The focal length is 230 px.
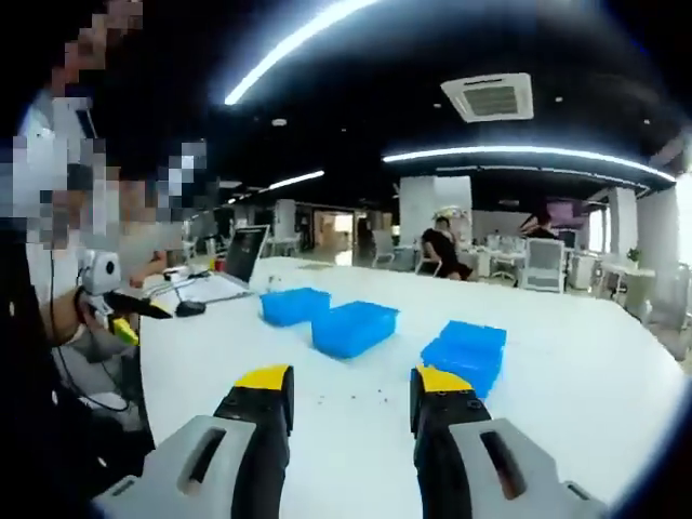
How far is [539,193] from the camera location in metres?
3.287

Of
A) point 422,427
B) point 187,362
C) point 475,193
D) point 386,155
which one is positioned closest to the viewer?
point 422,427

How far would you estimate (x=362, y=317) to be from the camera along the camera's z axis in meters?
0.535

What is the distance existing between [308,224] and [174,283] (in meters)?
4.047

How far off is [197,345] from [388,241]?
325.3cm

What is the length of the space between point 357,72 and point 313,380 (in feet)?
8.034

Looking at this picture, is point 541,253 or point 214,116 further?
point 214,116

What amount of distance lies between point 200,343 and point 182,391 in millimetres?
164

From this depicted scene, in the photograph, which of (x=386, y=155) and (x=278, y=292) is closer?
(x=278, y=292)

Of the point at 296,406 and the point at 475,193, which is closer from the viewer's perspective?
the point at 296,406

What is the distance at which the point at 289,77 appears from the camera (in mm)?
1706

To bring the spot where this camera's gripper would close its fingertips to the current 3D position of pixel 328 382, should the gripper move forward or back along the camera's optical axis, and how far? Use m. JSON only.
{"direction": "forward", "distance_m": 0.186}

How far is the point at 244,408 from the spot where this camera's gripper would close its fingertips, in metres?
0.081

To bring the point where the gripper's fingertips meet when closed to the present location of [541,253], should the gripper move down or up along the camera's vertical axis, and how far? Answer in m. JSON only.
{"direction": "up", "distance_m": 0.141}

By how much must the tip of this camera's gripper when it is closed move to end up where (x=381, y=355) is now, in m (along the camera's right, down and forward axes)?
(0.046, 0.119, 0.274)

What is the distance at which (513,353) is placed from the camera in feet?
1.175

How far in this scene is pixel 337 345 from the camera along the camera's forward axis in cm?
39.1

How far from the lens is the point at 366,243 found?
14.651ft

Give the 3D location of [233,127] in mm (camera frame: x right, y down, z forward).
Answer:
(-1680, -1936, 2548)

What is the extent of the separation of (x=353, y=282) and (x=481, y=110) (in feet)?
7.573

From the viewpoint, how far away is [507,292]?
0.840 metres

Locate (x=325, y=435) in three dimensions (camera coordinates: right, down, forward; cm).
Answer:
(-2.8, 19.7, 20.5)

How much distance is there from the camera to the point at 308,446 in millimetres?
186

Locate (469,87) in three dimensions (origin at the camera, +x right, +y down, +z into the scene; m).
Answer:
(1.100, -1.616, 1.430)

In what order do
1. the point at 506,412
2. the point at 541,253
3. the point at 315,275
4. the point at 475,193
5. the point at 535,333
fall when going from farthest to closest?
the point at 475,193 → the point at 541,253 → the point at 315,275 → the point at 535,333 → the point at 506,412

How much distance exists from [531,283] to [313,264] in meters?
2.093

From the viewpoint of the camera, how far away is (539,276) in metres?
1.713
